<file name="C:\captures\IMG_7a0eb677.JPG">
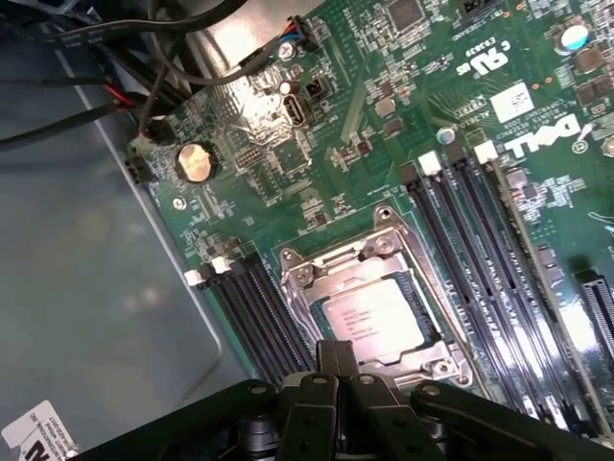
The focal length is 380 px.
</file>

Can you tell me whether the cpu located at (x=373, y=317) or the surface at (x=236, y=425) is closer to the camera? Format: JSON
{"value": "surface at (x=236, y=425)"}

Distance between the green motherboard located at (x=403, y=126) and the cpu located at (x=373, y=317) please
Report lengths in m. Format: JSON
{"value_m": 0.093}

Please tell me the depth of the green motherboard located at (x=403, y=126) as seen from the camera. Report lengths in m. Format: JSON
{"value_m": 0.168}

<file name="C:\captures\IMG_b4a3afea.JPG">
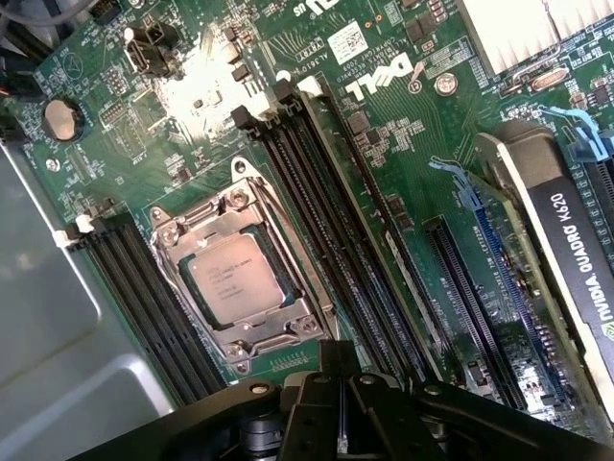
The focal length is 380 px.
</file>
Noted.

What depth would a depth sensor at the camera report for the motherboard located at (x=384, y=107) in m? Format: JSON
{"value_m": 0.152}

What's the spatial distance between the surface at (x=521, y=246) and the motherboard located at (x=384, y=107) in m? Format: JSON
{"value_m": 0.087}

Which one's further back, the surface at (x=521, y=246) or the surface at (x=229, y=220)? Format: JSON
{"value": "surface at (x=229, y=220)"}

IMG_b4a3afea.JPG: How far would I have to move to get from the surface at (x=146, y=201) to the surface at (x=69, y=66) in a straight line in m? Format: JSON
{"value_m": 0.077}

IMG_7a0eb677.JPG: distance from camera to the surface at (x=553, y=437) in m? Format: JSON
{"value_m": 0.077}

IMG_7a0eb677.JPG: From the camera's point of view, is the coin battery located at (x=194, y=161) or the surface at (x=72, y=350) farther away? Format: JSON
{"value": "coin battery located at (x=194, y=161)"}

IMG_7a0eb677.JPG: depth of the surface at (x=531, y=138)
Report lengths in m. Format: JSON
{"value_m": 0.154}

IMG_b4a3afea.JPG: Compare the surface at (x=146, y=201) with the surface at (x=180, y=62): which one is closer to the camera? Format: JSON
{"value": "surface at (x=180, y=62)"}

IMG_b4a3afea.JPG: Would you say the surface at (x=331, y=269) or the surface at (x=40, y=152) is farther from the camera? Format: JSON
{"value": "surface at (x=40, y=152)"}

